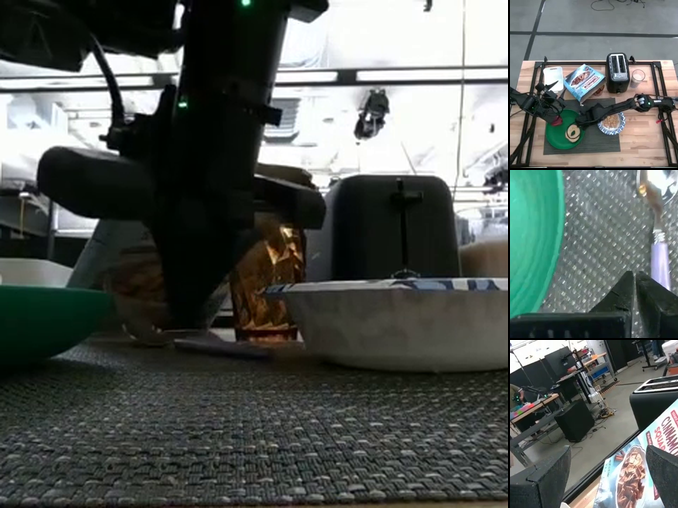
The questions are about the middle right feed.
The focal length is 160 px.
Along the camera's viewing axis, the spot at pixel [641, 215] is one hundred thirty-five millimetres out.
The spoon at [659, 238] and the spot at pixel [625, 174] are sixty-five millimetres apart.
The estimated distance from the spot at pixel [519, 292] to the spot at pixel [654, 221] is one hundred twenty-five millimetres.
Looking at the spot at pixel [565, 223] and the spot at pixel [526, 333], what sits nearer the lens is the spot at pixel [526, 333].
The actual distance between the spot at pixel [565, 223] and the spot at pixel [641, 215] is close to sixty-six millimetres.
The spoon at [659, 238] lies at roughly one hundred twenty-eight millimetres from the camera.
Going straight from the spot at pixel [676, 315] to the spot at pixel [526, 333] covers thirty-eight millimetres.
